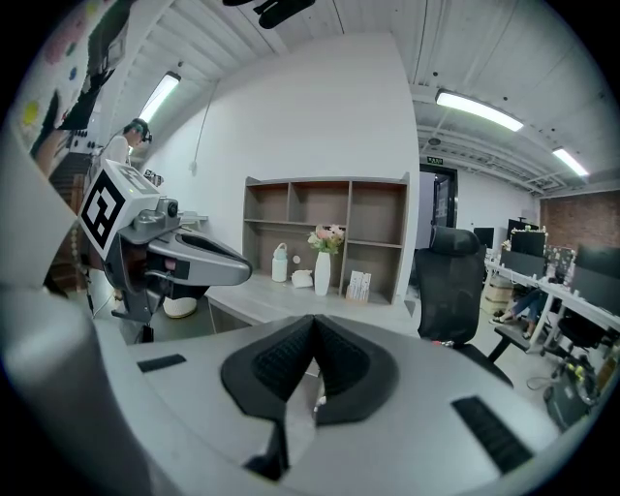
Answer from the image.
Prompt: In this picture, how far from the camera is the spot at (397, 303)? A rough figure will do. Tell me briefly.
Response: 0.61 m from the camera.

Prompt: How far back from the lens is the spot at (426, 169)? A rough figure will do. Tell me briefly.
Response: 2.68 m from the camera.

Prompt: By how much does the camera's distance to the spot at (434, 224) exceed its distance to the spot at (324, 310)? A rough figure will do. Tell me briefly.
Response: Estimated 2.57 m.

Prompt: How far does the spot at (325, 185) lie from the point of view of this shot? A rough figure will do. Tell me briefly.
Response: Roughly 0.72 m from the viewpoint.

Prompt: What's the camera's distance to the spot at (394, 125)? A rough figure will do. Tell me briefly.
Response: Its depth is about 0.60 m.

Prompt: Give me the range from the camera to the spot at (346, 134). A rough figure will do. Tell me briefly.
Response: Maybe 0.69 m.

